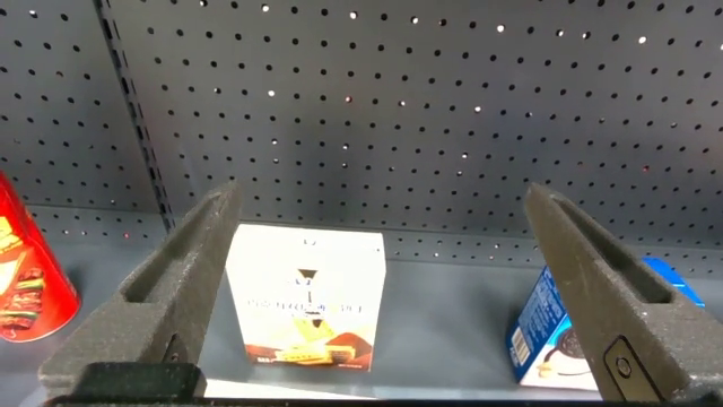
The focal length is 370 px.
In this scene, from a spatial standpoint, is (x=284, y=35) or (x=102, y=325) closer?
(x=102, y=325)

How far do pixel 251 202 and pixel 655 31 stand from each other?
0.422 meters

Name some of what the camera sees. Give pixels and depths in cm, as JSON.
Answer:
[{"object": "yellow box", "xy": [305, 297], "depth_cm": 29.4}, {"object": "blue box", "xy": [554, 334], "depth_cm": 32.4}]

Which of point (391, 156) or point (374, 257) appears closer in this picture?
point (374, 257)

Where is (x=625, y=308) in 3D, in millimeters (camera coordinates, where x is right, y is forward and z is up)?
(55, 76, -22)

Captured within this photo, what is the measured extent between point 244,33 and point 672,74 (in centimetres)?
38.8

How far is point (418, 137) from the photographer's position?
1.240ft

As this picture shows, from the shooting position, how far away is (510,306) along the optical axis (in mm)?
467

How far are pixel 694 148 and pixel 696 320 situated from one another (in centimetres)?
43.0

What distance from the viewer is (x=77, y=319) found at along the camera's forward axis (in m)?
0.386

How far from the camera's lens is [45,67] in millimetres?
332

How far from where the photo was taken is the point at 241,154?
1.273 feet

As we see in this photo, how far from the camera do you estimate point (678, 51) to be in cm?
32.5

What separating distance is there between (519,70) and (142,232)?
46.0 centimetres

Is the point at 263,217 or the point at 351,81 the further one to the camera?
the point at 263,217

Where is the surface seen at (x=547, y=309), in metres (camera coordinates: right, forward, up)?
(0.170, 0.332, -0.097)

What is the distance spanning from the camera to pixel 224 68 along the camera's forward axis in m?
0.334

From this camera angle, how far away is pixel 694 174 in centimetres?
40.3
